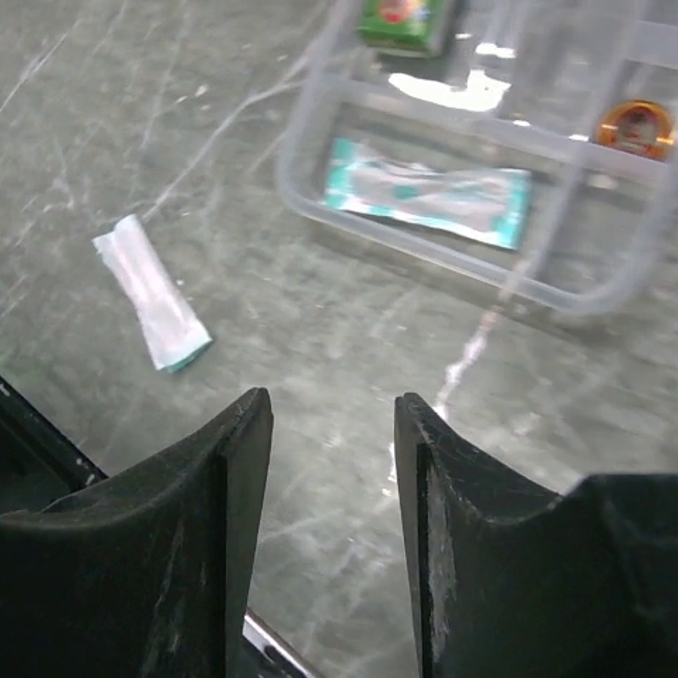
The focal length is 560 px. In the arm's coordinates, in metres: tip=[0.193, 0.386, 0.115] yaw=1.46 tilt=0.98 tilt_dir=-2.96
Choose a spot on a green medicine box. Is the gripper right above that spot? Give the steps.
Green medicine box: pixel (394, 27)
Where the gripper would land: (438, 381)
Gap right in the image: about -0.014 m
Gap up in the image: about 0.150 m
Image right, in the arm's axes = (cos(yaw), sin(yaw)) = (cos(1.46), sin(1.46)) = (0.111, 0.994)
Image up, in the arm's axes = (-sin(yaw), cos(yaw)) = (-0.994, 0.111)
Move = gap right * image right + gap up * image up = -0.014 * (0.111, 0.994) + 0.150 * (-0.994, 0.111) = (-0.151, 0.003) m
New position = tip + move = (0.193, 0.386) + (-0.151, 0.003) = (0.042, 0.389) m
Distance to move = sqrt((-0.151)^2 + 0.003^2) = 0.151 m
Lined up (within 0.02 m)? 0.151 >= 0.02, so no
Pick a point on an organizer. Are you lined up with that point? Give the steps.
Organizer: pixel (530, 74)
Where the gripper would land: (438, 381)
Gap right in the image: about 0.040 m
Gap up in the image: about 0.131 m
Image right, in the arm's axes = (cos(yaw), sin(yaw)) = (cos(1.46), sin(1.46)) = (0.111, 0.994)
Image up, in the arm's axes = (-sin(yaw), cos(yaw)) = (-0.994, 0.111)
Move = gap right * image right + gap up * image up = 0.040 * (0.111, 0.994) + 0.131 * (-0.994, 0.111) = (-0.126, 0.054) m
New position = tip + move = (0.193, 0.386) + (-0.126, 0.054) = (0.067, 0.440) m
Distance to move = sqrt((-0.126)^2 + 0.054^2) = 0.137 m
Lined up (within 0.02 m)? 0.137 >= 0.02, so no
